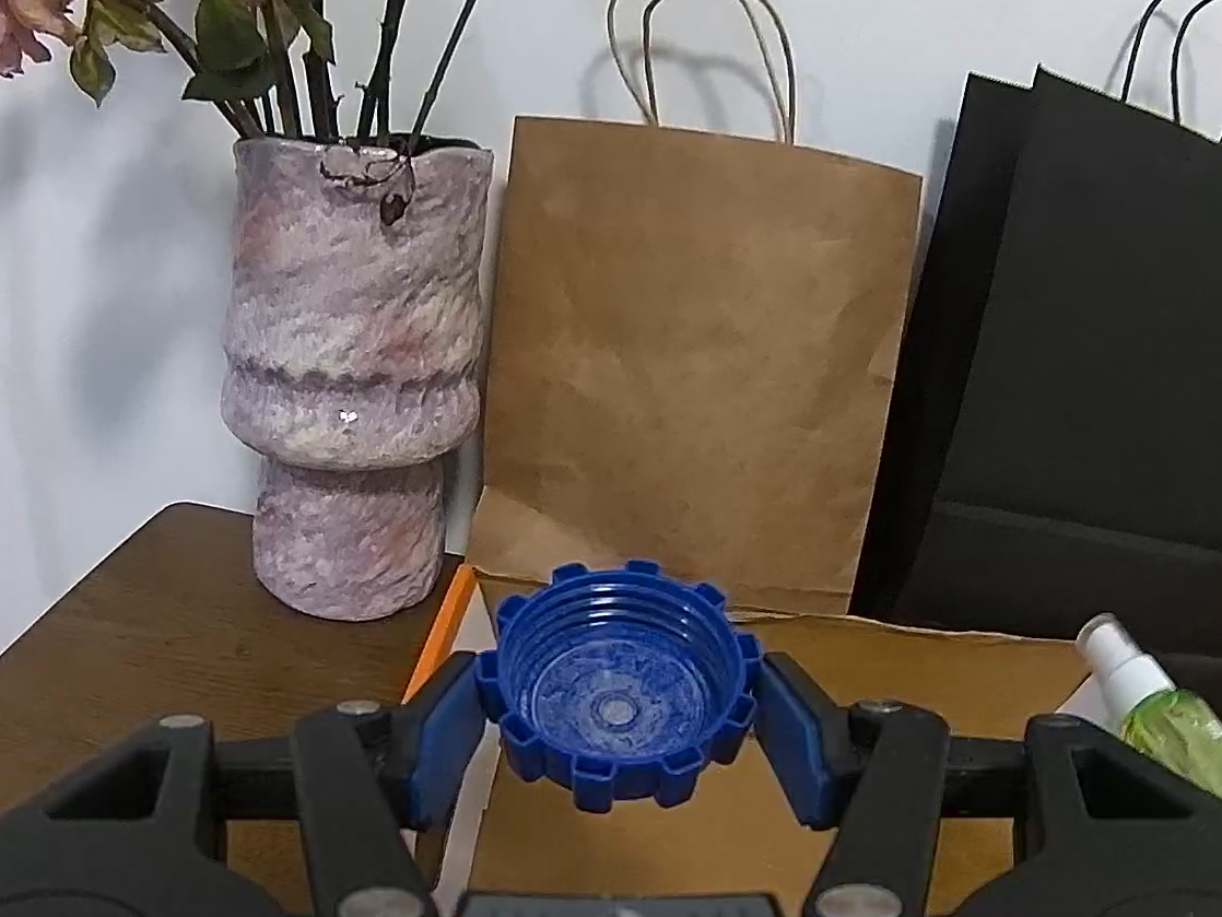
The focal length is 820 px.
(1) Suppose the image were accidentally flipped top-to-bottom. On which side of centre would the bottle at pixel x=1171, y=725 then be, left or right?
Solution: right
(2) Asked to hand over the right-hand one of the two as seen in the picture, which would you give, the bottle at pixel x=1171, y=725 or the blue ridged cap at pixel x=618, y=680?
Solution: the bottle
